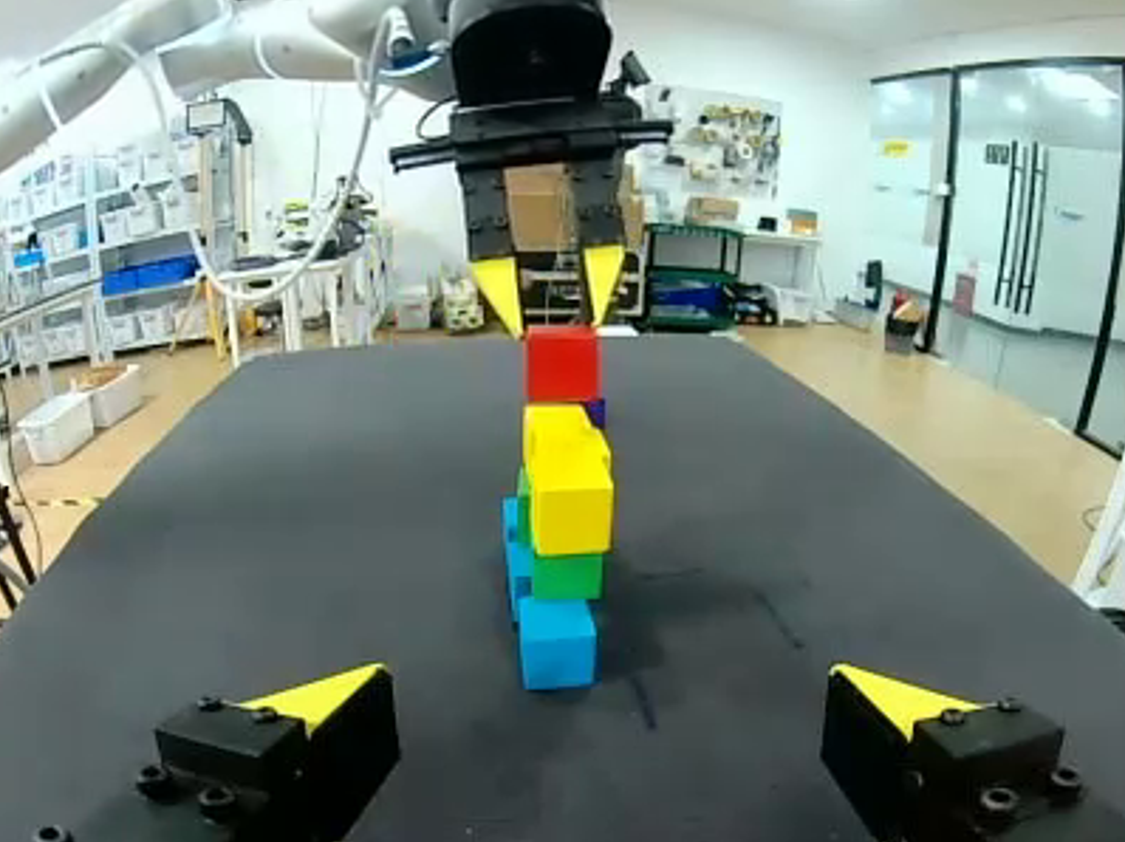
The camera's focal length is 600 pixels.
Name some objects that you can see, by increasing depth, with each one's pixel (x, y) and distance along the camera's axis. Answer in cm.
- yellow block: [312, 702], 8.1 cm
- yellow block: [903, 704], 8.2 cm
- blue block: [558, 639], 23.4 cm
- green block: [575, 574], 24.9 cm
- red block: [561, 363], 25.5 cm
- blue block: [518, 555], 28.5 cm
- cardboard box: [699, 210], 426.6 cm

